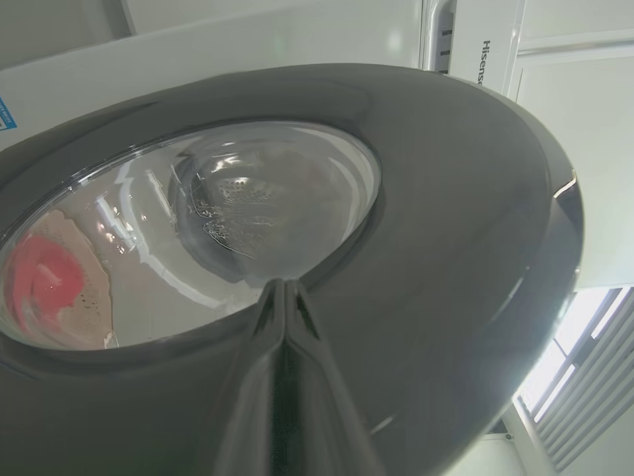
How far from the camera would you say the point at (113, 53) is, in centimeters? 35.6 cm
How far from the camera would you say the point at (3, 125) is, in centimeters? 37.9 cm
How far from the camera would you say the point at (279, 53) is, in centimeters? 38.5 cm
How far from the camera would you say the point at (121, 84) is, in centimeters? 37.4 cm
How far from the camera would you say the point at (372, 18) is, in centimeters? 37.7 cm
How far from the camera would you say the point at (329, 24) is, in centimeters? 37.6 cm
